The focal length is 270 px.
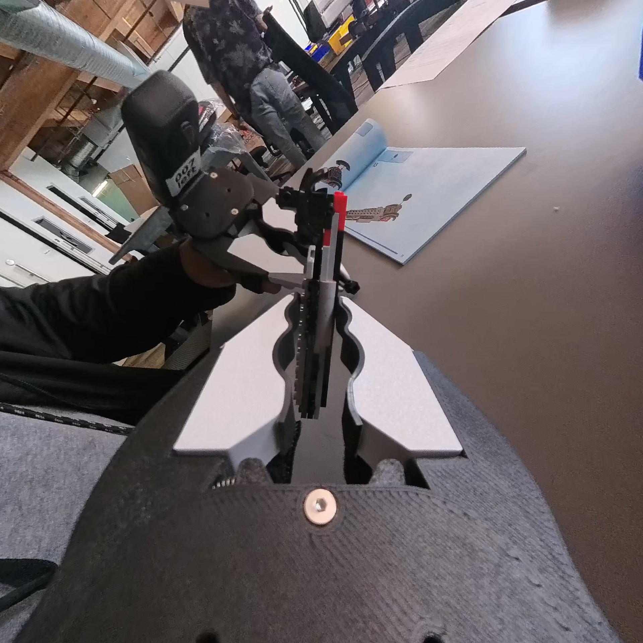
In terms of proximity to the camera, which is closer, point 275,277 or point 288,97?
point 275,277

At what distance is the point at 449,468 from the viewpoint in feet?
0.200

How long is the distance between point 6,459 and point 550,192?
39.3cm

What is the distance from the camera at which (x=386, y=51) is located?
37.91 inches

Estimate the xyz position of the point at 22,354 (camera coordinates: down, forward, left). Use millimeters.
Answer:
(32, 261, 289)

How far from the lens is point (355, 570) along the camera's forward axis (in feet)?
0.142

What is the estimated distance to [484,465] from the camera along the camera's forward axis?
6.2 cm

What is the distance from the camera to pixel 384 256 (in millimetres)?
245

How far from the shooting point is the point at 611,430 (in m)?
0.103

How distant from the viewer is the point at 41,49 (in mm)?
2707

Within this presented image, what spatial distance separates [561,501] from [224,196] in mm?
283

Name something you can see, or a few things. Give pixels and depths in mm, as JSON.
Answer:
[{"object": "table", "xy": [521, 313], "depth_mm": 146}, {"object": "long lego build", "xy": [322, 295], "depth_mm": 129}]

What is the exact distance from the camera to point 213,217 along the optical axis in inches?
9.06

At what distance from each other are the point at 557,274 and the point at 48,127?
7.848 metres

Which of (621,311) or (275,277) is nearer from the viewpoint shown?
(621,311)

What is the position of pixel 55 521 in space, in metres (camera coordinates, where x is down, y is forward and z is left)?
(0.125, 0.169, 0.166)

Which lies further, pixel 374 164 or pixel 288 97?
pixel 288 97

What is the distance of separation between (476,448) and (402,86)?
59.8 cm
